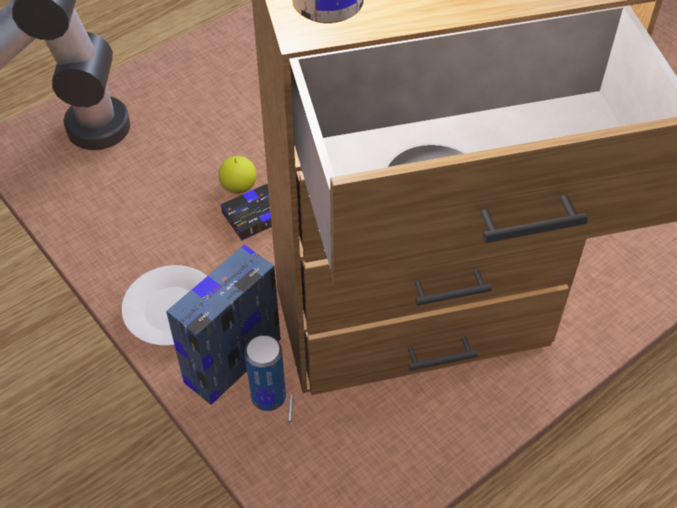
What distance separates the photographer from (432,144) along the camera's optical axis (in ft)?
3.50

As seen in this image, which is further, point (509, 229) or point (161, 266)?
point (161, 266)

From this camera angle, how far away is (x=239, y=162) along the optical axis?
169.2 cm

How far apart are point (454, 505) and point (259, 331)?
379mm

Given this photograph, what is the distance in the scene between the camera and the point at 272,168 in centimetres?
129.3

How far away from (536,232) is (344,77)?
0.27 metres

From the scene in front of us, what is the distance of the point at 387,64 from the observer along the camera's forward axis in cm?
104.8

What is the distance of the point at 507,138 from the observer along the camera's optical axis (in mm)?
1112

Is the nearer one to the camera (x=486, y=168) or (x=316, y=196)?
(x=486, y=168)

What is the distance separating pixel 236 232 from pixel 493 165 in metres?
0.84

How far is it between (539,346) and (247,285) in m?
0.47

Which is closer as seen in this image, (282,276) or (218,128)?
(282,276)

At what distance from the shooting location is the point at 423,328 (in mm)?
1394

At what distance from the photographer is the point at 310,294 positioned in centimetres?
126.4

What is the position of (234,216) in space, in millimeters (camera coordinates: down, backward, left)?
(-64, -1664, 176)

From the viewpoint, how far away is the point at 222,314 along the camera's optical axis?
134.5 centimetres

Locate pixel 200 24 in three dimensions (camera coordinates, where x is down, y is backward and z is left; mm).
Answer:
(-726, -3088, 434)
